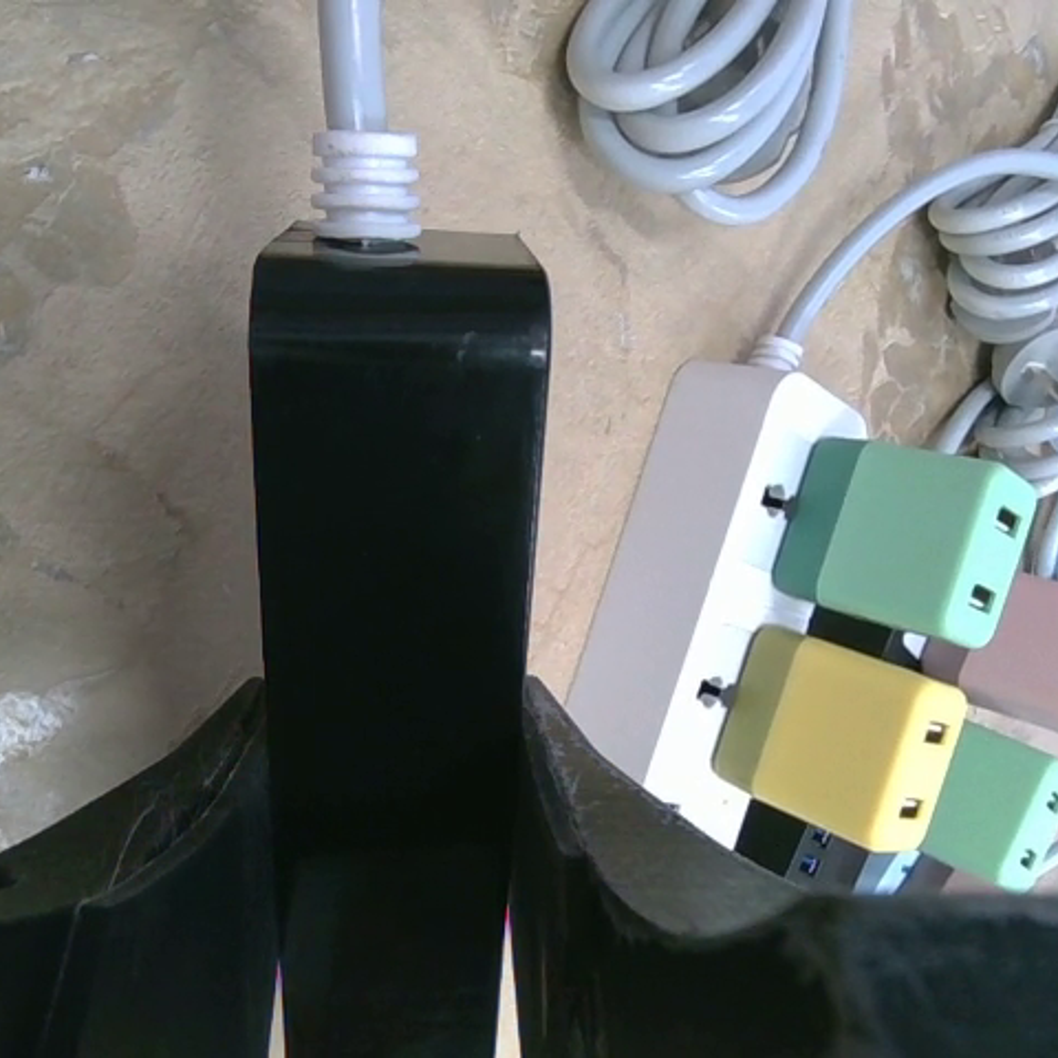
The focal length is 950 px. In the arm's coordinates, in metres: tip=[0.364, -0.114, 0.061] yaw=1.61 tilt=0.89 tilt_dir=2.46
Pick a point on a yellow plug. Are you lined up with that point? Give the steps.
Yellow plug: at (838, 739)
Spot straight below the gripper: (256, 625)
Error right in the picture ≈ 0.113 m
Error up in the picture ≈ -0.034 m
Picture right, in the arm's axes = (cos(yaw), sin(yaw)) = (cos(1.61), sin(1.61)) = (-0.039, 0.999)
Picture up, in the arm's axes = (-sin(yaw), cos(yaw)) = (-0.999, -0.039)
Move = error right × picture right + error up × picture up = 0.113 × (-0.039, 0.999) + (-0.034) × (-0.999, -0.039) = (0.030, 0.114) m
Target = tip + move = (0.364, -0.114) + (0.030, 0.114) = (0.394, 0.000) m
Length of the move = √(0.030² + 0.114²) = 0.118 m
Lined up (within 0.02 m)? 0.118 ≥ 0.02, so no
